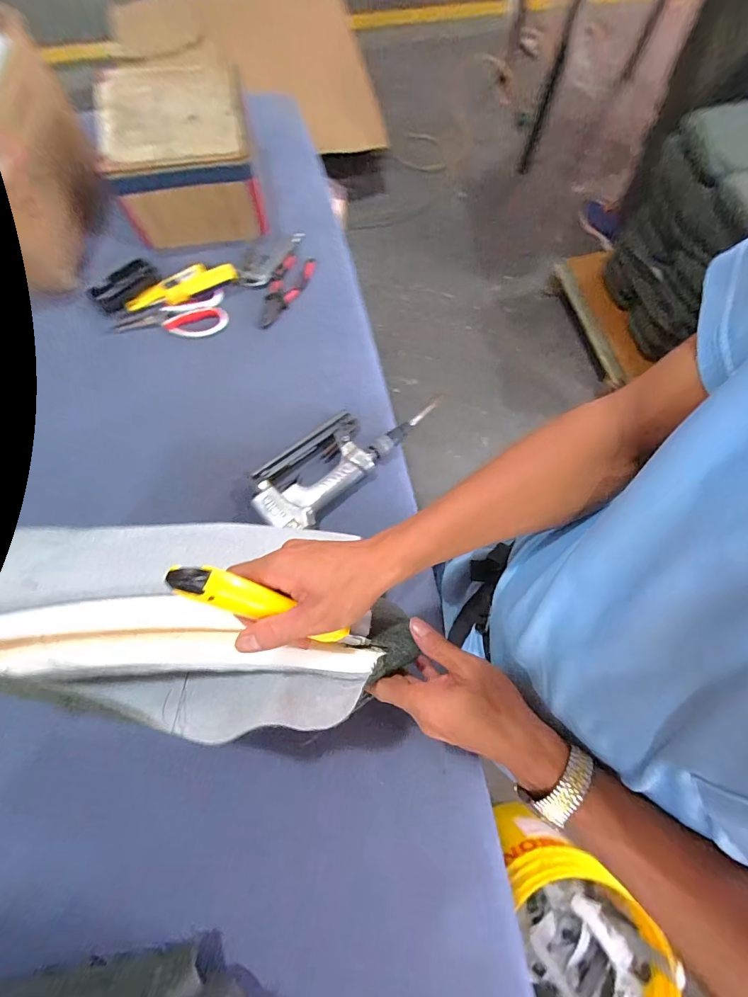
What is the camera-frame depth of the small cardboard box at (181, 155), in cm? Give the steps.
Edges: (174, 59), (174, 249)
Real size across the view ~ 31.3 cm
Apparent size = 249 - 59 = 190 px
Focal length ~ 400 px
Distance from the camera = focal length * real size / apparent size = 400 * 31.3 / 190 = 65.9 cm
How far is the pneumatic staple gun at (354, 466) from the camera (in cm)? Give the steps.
Edges: (298, 530), (432, 402)
Real size across the view ~ 27.2 cm
Apparent size = sqrt((432 - 298)**2 + (530 - 402)**2) = 185 px
Distance from the camera = focal length * real size / apparent size = 400 * 27.2 / 185 = 58.8 cm
